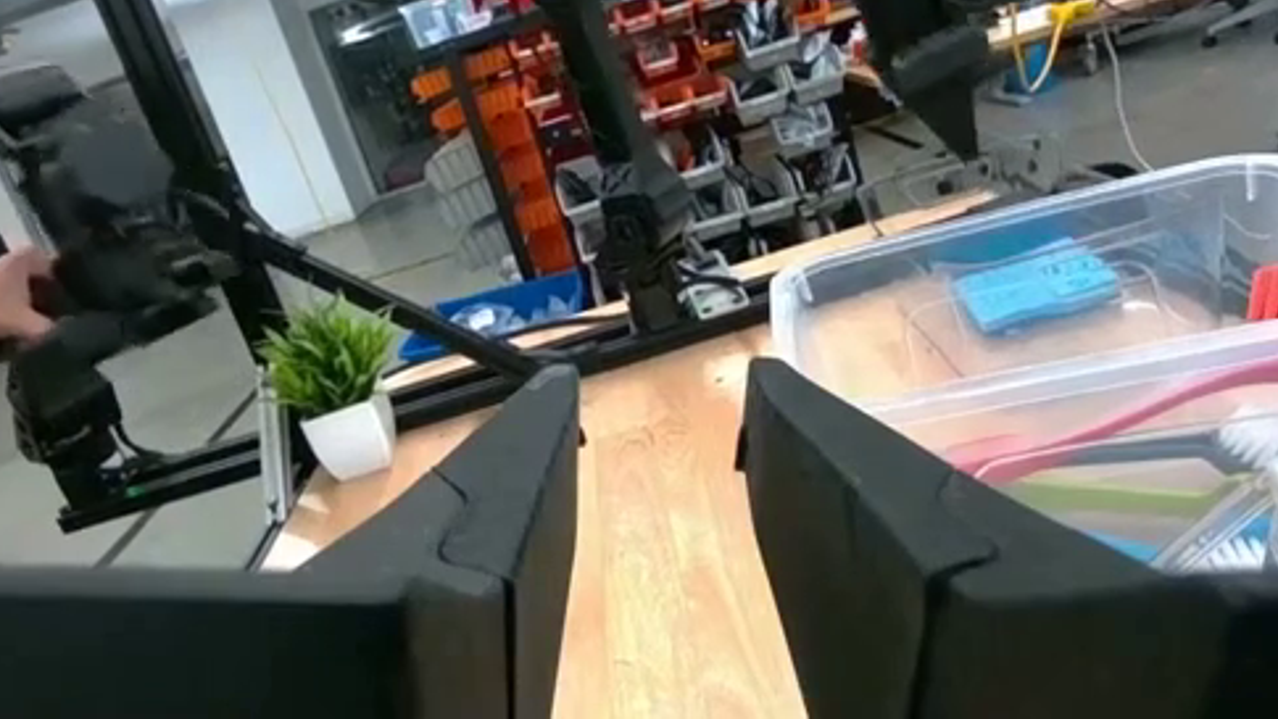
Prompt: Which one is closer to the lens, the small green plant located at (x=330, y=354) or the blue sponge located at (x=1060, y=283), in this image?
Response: The blue sponge.

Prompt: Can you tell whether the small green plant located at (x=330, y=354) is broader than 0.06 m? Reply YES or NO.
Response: YES.

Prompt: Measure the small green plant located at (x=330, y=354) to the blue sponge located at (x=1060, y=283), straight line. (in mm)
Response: Roughly 551 mm.

